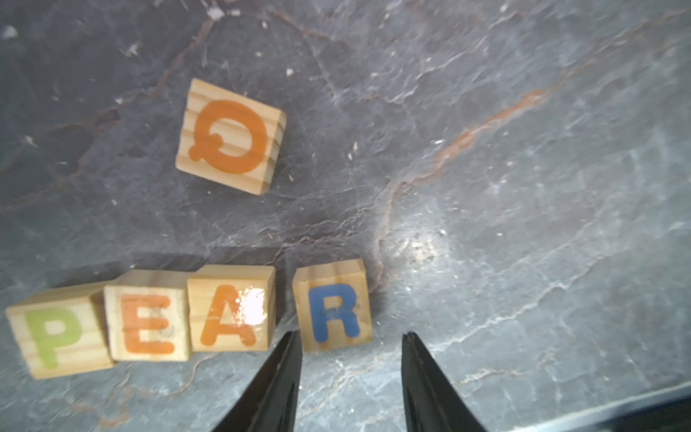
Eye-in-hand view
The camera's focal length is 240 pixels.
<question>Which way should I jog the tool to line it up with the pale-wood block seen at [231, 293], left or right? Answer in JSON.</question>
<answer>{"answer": "left"}</answer>
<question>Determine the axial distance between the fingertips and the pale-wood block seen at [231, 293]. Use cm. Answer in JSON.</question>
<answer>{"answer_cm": 0.8}</answer>
